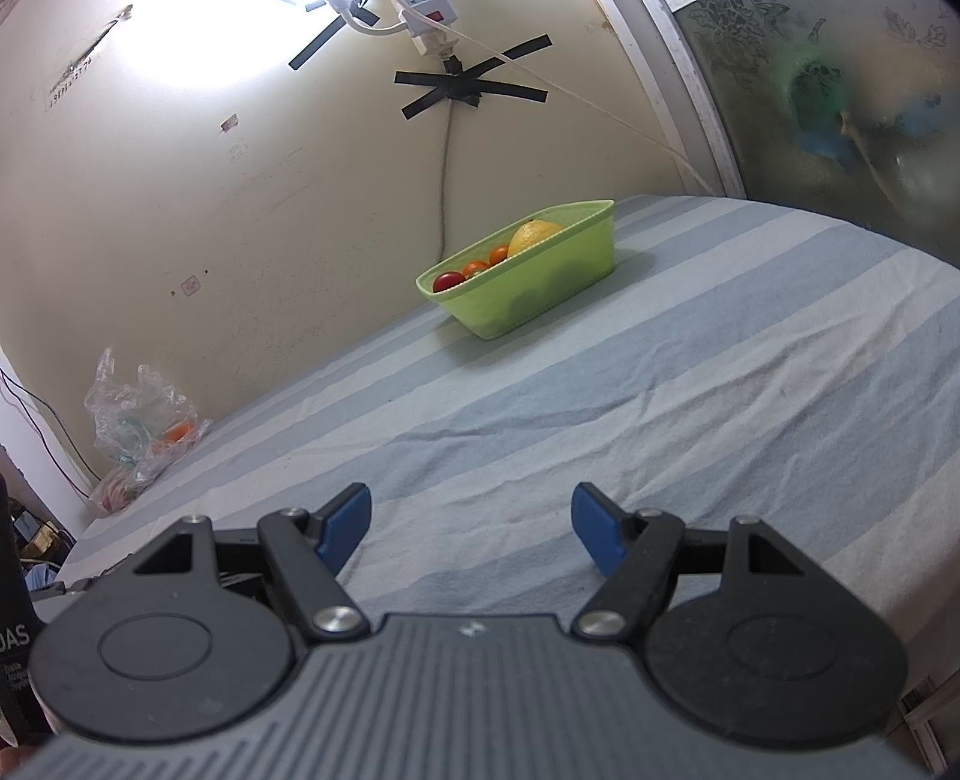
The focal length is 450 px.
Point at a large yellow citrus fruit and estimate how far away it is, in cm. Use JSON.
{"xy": [534, 231], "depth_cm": 34.4}
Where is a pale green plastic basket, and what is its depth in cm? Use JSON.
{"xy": [504, 296], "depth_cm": 33.1}
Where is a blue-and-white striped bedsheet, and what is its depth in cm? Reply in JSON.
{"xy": [761, 359], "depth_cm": 18.3}
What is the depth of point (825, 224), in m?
0.24
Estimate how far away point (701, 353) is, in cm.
21.1
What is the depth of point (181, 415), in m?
0.65
